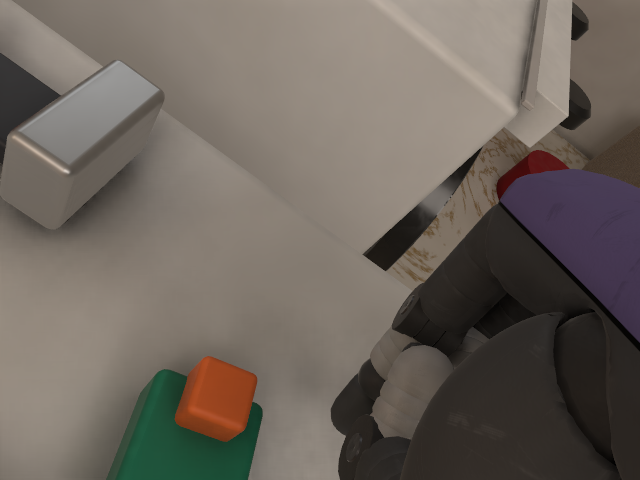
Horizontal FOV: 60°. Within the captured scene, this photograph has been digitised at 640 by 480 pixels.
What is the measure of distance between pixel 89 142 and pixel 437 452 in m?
0.121

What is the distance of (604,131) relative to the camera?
2.599 metres

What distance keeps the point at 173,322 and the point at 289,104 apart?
493 millimetres

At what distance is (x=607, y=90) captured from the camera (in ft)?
8.128

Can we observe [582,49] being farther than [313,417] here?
Yes

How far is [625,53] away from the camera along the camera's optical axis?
7.732ft

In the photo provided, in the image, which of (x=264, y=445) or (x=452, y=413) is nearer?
(x=452, y=413)

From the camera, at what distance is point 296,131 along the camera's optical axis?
0.654m

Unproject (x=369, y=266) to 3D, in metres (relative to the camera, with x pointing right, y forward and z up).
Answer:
(0.021, 0.234, -0.011)

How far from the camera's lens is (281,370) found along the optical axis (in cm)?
18.6

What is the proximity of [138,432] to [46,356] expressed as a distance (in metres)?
0.038

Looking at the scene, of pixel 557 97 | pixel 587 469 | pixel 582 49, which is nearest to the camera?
pixel 587 469

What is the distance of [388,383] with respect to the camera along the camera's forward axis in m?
0.135

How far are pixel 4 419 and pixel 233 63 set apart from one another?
543 mm

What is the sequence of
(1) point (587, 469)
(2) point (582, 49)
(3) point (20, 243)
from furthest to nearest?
(2) point (582, 49) > (3) point (20, 243) > (1) point (587, 469)

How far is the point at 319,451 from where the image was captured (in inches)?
6.97

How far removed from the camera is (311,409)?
184mm

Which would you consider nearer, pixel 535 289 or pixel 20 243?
pixel 535 289

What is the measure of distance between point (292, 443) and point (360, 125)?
0.488 metres

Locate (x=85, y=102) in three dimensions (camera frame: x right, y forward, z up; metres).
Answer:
(-0.067, 0.158, 0.039)

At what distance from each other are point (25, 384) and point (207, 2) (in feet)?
1.735

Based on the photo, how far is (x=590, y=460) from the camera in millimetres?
72

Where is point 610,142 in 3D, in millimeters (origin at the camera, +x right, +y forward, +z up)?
(1382, 2623, 464)
